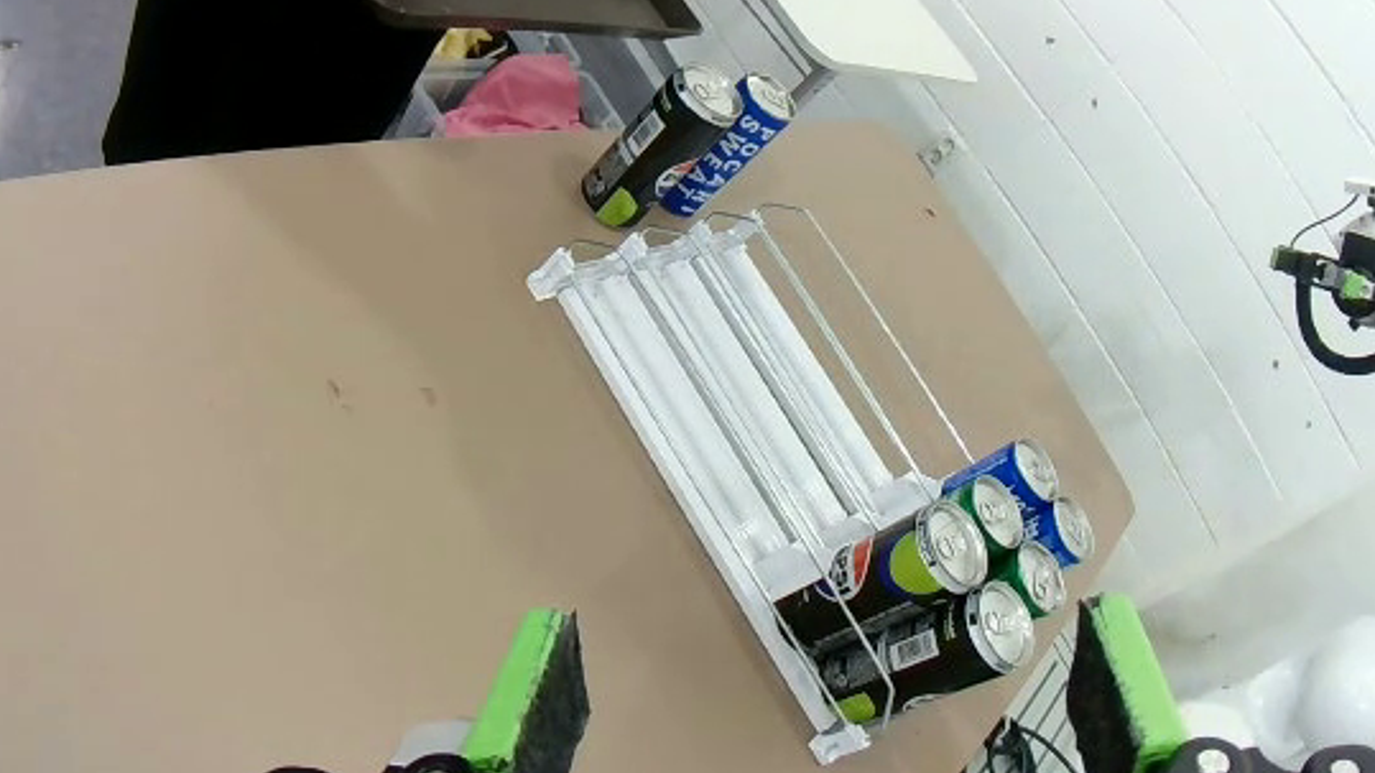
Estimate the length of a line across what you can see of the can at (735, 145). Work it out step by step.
Actual size: about 13.4 cm
Edge pixels: (688, 216), (777, 82)
Size in the image = sqrt((777 - 688)^2 + (216 - 82)^2) = 161 px
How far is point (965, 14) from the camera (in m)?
2.014
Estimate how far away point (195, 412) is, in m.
0.429
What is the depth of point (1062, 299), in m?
1.996
